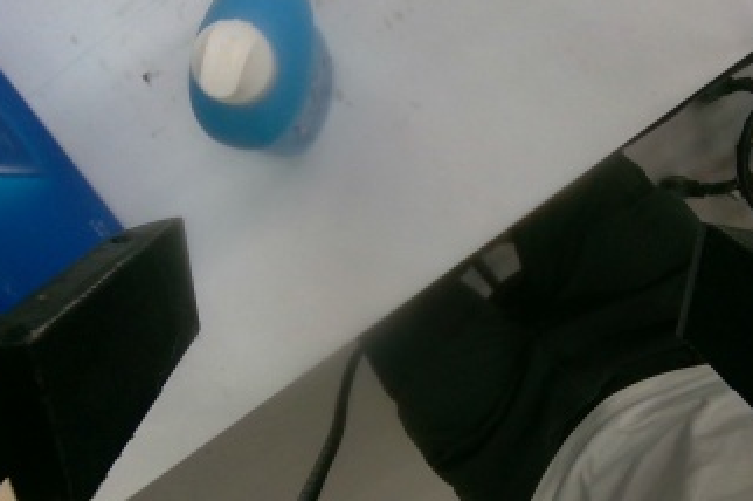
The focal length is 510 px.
**Question:** How wide does the white cap at (232, 50) measure, in inches? Number only.
**Answer:** 1.2

